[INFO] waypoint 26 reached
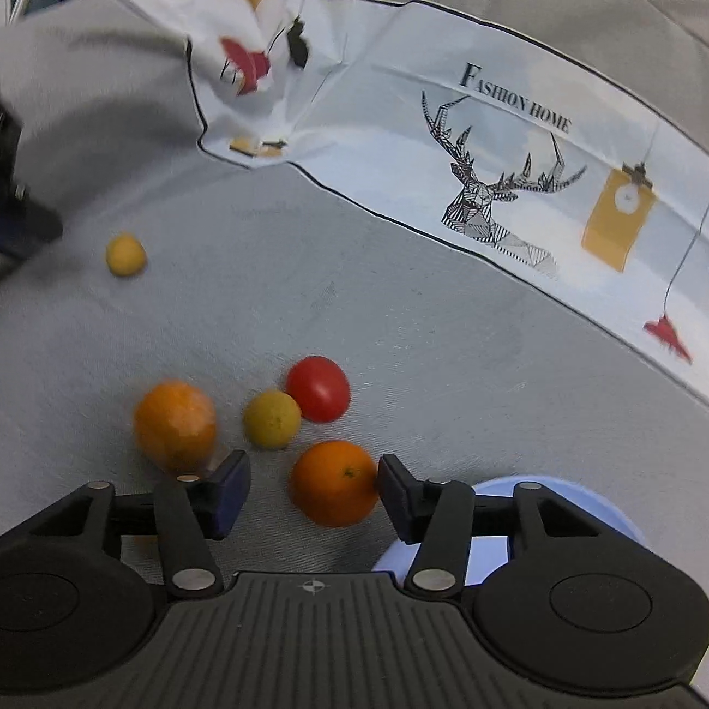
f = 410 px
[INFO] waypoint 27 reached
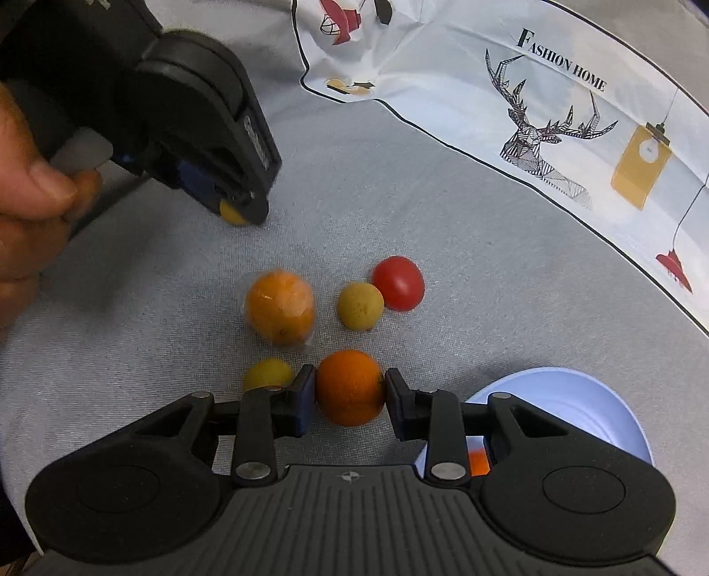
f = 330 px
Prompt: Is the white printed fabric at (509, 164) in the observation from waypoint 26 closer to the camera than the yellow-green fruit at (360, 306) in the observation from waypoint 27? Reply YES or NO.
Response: NO.

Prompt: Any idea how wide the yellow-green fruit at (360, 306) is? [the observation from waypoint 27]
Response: 27 mm.

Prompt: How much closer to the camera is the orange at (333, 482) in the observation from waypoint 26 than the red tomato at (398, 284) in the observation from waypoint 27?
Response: 56 mm.

